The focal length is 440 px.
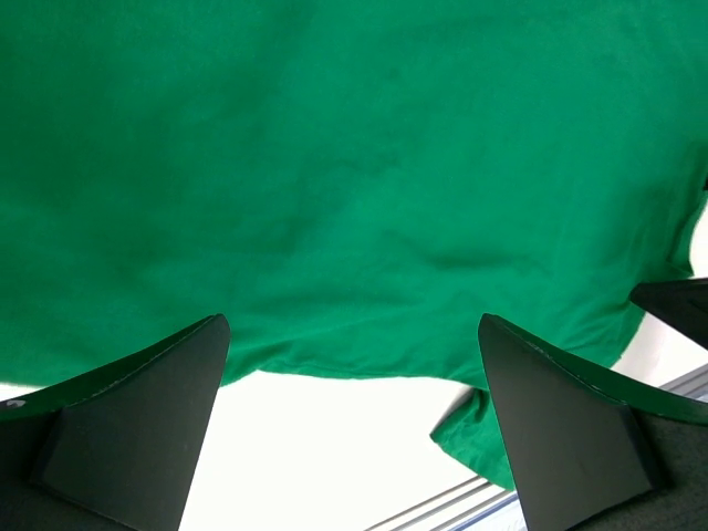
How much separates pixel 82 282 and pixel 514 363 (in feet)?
0.525

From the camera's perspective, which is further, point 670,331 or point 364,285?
point 670,331

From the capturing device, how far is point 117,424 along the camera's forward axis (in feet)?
0.269

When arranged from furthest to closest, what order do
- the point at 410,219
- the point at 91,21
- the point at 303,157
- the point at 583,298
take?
the point at 583,298, the point at 410,219, the point at 303,157, the point at 91,21

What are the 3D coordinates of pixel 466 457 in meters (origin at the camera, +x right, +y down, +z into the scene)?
(0.095, 0.160, 0.375)

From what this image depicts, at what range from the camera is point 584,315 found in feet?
1.266

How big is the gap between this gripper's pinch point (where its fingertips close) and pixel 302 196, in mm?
79

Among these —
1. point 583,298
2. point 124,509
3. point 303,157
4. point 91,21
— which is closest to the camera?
point 124,509

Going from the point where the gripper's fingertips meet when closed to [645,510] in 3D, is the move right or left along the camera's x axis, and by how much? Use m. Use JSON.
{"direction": "right", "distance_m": 0.047}

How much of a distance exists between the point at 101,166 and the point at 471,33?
17.9 centimetres

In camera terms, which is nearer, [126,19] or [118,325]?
[126,19]

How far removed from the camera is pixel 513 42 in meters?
0.228

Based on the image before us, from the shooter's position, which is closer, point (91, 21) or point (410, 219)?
point (91, 21)

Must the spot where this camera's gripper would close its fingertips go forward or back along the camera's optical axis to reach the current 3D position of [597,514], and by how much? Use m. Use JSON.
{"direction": "back", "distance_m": 0.072}

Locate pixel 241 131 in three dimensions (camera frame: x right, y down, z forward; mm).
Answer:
(-47, -58, 178)

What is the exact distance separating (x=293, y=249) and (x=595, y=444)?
0.521 feet

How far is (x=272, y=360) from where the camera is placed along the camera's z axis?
22.8cm

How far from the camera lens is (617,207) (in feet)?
1.132

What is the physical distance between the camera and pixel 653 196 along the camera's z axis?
0.368 meters

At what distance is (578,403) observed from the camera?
0.083 m

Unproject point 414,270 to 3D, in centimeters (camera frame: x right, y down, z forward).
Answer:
(3.4, -0.1, 25.7)

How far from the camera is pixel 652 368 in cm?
54.6

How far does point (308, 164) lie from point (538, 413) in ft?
0.468

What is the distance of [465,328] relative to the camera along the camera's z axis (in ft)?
0.996

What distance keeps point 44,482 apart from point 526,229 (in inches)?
11.38

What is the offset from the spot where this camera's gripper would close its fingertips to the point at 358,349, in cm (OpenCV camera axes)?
(0.3, 2.8, 10.9)

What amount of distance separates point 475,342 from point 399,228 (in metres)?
0.125
